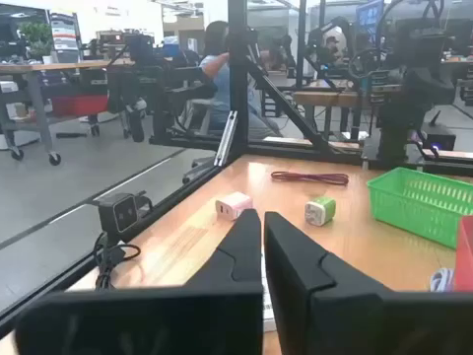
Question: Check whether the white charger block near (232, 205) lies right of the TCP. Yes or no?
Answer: no

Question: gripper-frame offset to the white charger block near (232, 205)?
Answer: 2.5 cm left, 15.6 cm down, 34.5 cm forward

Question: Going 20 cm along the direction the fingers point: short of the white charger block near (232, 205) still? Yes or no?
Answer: yes

